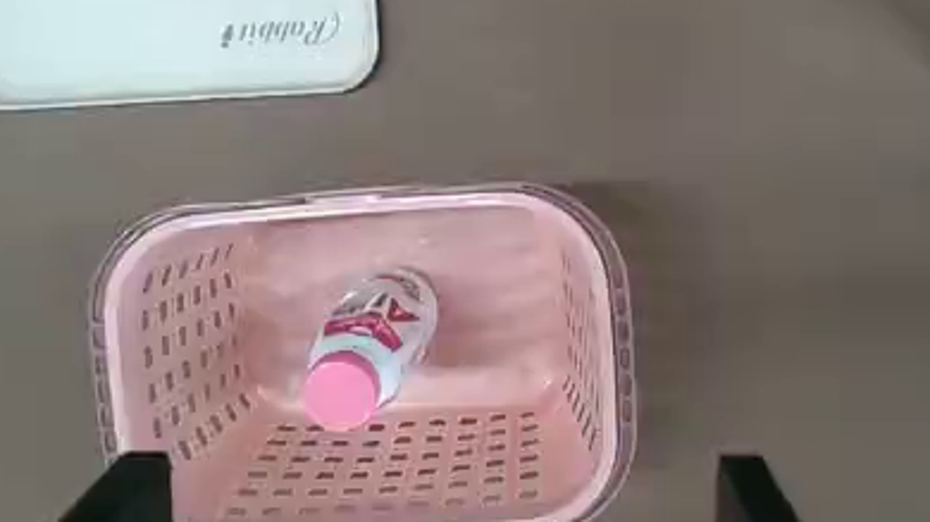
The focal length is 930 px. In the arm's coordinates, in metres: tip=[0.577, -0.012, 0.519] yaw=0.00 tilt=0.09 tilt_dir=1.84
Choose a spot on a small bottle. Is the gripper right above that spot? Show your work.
Small bottle: at (377, 334)
Going straight down, the gripper lands at: (517, 207)
Gap right in the image ≈ -0.075 m
Gap up in the image ≈ -0.057 m
Image right, in the arm's axes = (cos(yaw), sin(yaw)) = (cos(0.00), sin(0.00)) = (1.000, 0.000)
Image up, in the arm's axes = (-sin(yaw), cos(yaw)) = (0.000, 1.000)
Move = gap right × image right + gap up × image up = -0.075 × (1.000, 0.000) + (-0.057) × (0.000, 1.000) = (-0.075, -0.057) m
Target = tip + move = (0.577, -0.012) + (-0.075, -0.057) = (0.502, -0.069) m
Length of the move = √((-0.075)² + (-0.057)²) = 0.094 m
Lined up (within 0.02 m)? 0.094 ≥ 0.02, so no
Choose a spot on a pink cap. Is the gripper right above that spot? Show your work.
Pink cap: at (339, 394)
Going straight down, the gripper lands at: (517, 207)
Gap right in the image ≈ -0.087 m
Gap up in the image ≈ -0.078 m
Image right, in the arm's axes = (cos(yaw), sin(yaw)) = (cos(0.00), sin(0.00)) = (1.000, 0.000)
Image up, in the arm's axes = (-sin(yaw), cos(yaw)) = (0.000, 1.000)
Move = gap right × image right + gap up × image up = -0.087 × (1.000, 0.000) + (-0.078) × (0.000, 1.000) = (-0.087, -0.078) m
Target = tip + move = (0.577, -0.012) + (-0.087, -0.078) = (0.490, -0.090) m
Length of the move = √((-0.087)² + (-0.078)²) = 0.117 m
Lined up (within 0.02 m)? 0.117 ≥ 0.02, so no
